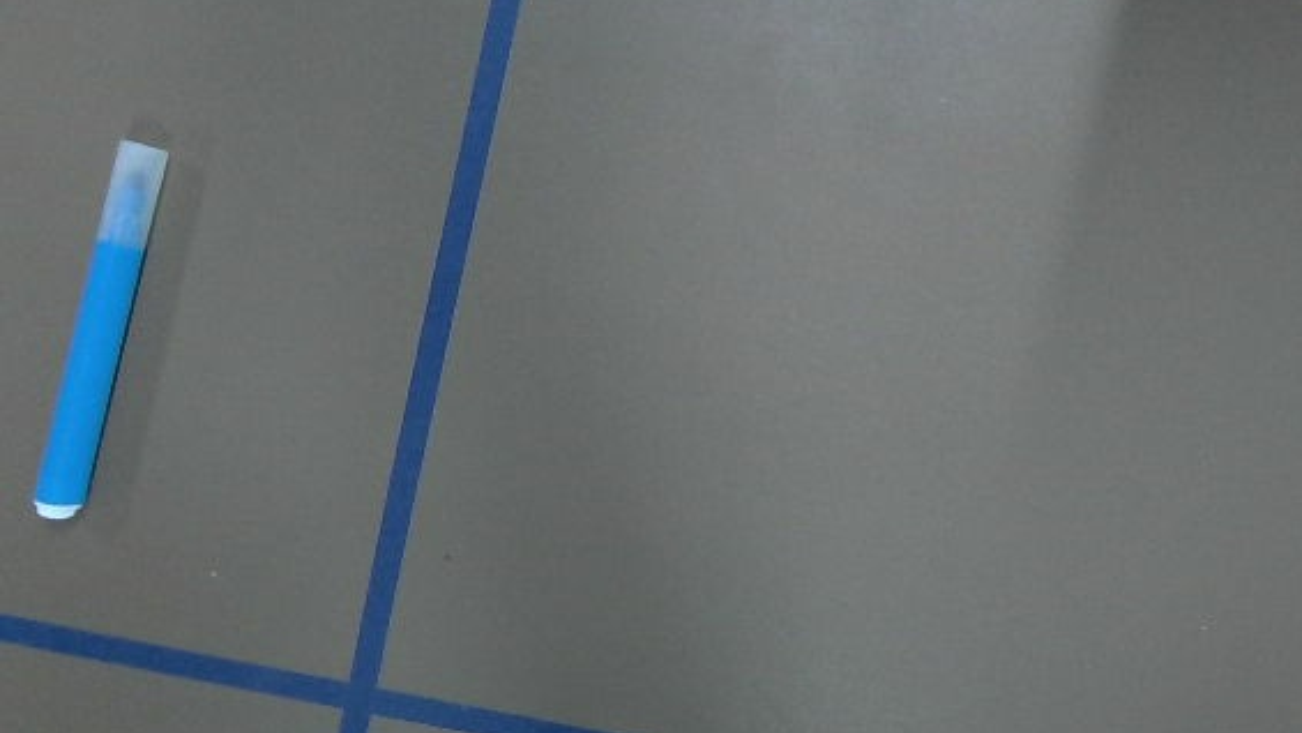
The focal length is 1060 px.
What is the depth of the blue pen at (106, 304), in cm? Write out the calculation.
Actual size ≈ 13.2 cm
Opposite edges: (55, 518), (145, 147)
Apparent size = √((145 − 55)² + (518 − 147)²) = 382 px
Depth = focal length × actual size / apparent size = 1060 × 13.2 / 382 = 36.6 cm
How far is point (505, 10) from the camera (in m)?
0.373
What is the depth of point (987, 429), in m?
0.385
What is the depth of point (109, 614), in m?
0.380
